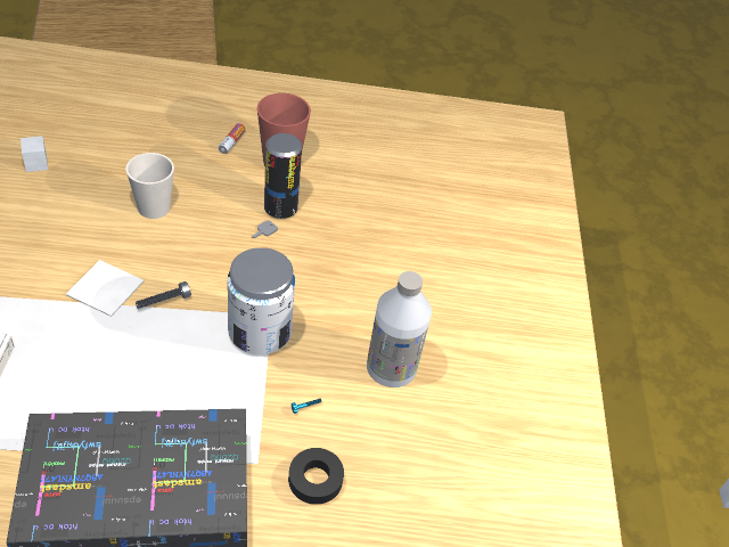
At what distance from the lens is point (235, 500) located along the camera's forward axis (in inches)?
38.68

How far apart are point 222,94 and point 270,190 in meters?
0.33

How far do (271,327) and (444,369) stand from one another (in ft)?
0.81

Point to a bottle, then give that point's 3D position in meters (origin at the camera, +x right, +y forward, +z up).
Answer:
(399, 333), at (0.043, 1.095, -0.075)

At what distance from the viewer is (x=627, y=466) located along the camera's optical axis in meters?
2.04

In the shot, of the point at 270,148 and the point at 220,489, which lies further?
the point at 270,148

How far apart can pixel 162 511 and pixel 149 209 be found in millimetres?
516

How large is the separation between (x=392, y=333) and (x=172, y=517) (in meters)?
0.34

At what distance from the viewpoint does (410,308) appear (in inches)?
42.59

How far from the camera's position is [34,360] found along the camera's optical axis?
45.22 inches

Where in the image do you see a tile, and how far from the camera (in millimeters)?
(105, 287), 1239 millimeters

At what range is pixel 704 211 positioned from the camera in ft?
8.78

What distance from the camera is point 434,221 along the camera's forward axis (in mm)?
1405

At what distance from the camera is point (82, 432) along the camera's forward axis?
3.343ft

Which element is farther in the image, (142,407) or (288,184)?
(288,184)

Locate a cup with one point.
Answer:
(152, 194)

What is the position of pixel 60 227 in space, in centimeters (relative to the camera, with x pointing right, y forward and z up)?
(-45.2, 131.1, 6.9)

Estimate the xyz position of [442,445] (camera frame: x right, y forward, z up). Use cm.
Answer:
(10.0, 113.0, -22.1)

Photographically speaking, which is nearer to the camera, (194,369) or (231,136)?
(194,369)

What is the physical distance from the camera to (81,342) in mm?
1176
